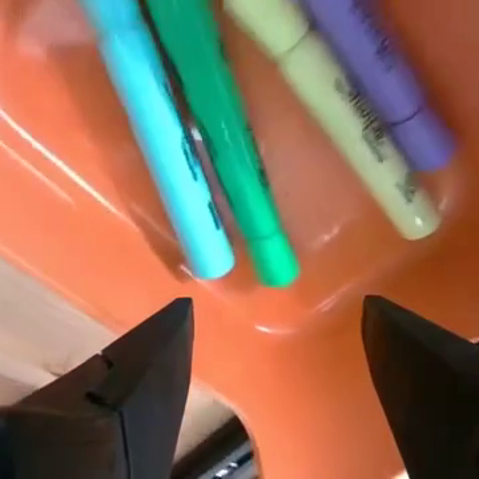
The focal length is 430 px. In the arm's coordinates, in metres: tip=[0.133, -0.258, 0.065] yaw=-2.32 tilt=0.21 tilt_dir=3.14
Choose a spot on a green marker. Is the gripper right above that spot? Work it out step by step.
Green marker: at (176, 28)
Where the gripper would land: (250, 216)
Error right in the image ~ -0.023 m
Error up in the image ~ 0.062 m
Image right, in the arm's axes = (cos(yaw), sin(yaw)) = (cos(-2.32), sin(-2.32)) = (-0.681, -0.732)
Image up, in the arm's axes = (-sin(yaw), cos(yaw)) = (0.732, -0.681)
Move = error right * image right + error up * image up = -0.023 * (-0.681, -0.732) + 0.062 * (0.732, -0.681) = (0.061, -0.025) m
New position = tip + move = (0.133, -0.258) + (0.061, -0.025) = (0.194, -0.283) m
Distance to move = sqrt(0.061**2 + (-0.025)**2) = 0.066 m
Lined up (within 0.02 m)? 0.066 >= 0.02, so no
